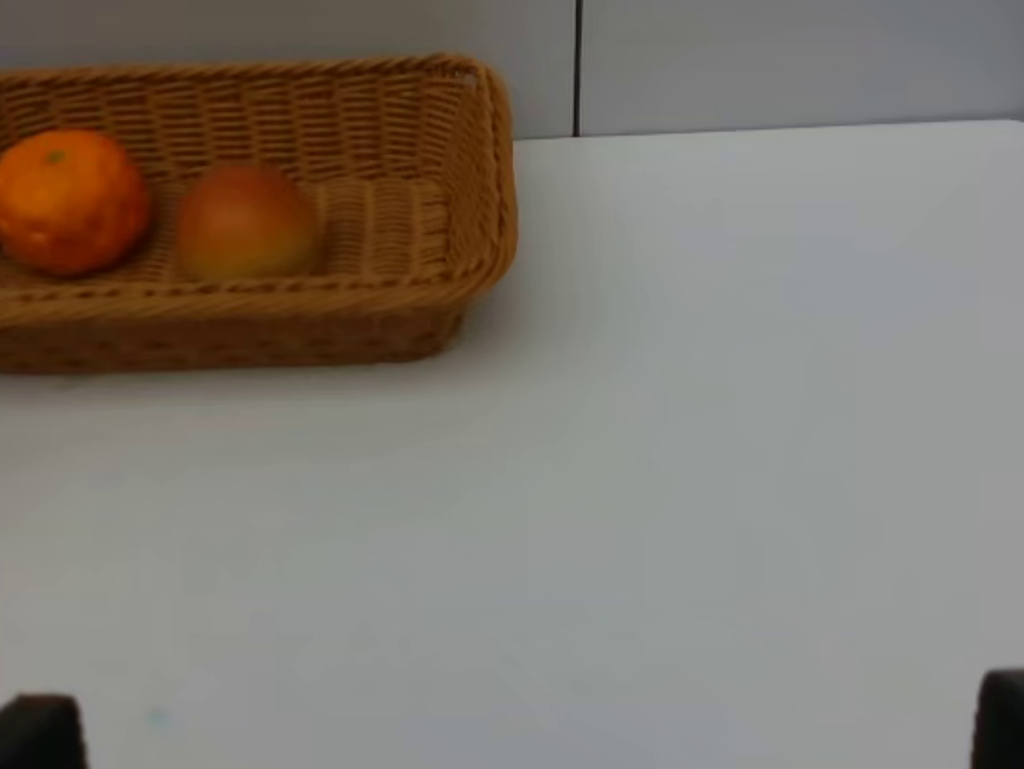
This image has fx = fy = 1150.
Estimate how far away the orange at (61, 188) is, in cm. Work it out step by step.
True size ~ 6.6 cm
Edges: (42, 134), (92, 270)
Size in the image = sqrt((92 - 42)**2 + (270 - 134)**2) = 145 px
Depth = focal length * true size / size in the image = 1150 * 6.6 / 145 = 52.3 cm
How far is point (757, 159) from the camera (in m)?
0.623
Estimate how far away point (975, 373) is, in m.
0.507
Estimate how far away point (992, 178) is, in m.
0.604
